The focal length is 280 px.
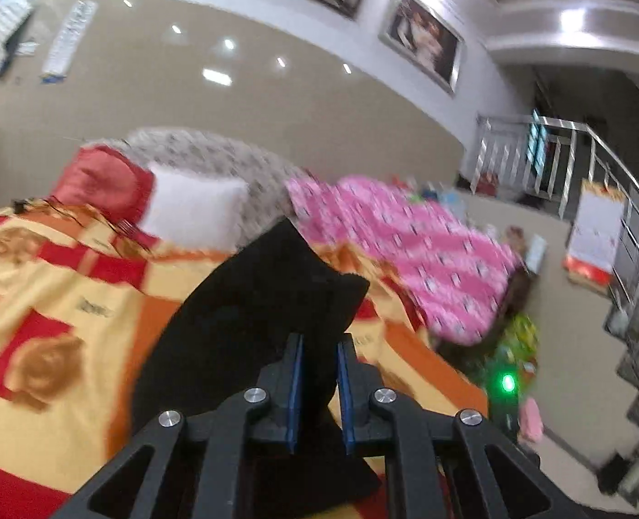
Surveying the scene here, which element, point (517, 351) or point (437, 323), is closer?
point (437, 323)

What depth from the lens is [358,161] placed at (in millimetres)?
1679

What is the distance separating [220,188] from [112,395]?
883 millimetres

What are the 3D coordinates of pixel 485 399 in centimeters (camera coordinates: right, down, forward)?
(29.8, 24.8, 39.3)

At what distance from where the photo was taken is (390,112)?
1683 mm

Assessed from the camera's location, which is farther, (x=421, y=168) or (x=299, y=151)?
(x=421, y=168)

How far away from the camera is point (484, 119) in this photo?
2098 mm

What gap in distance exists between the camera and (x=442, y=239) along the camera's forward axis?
1.056m

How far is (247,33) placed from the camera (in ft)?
3.711

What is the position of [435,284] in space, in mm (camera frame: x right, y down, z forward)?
(443, 93, 1011)

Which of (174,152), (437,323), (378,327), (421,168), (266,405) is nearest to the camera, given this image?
(266,405)

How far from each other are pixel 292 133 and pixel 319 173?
28.7 cm

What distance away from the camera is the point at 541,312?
1.349 meters

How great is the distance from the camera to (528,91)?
2402 mm

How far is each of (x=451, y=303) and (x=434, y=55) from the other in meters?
2.004

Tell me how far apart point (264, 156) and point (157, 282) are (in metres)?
0.905

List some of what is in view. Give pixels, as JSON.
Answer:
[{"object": "pants", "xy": [261, 325]}, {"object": "steel stair railing", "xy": [631, 243]}]

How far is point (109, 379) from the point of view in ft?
0.712
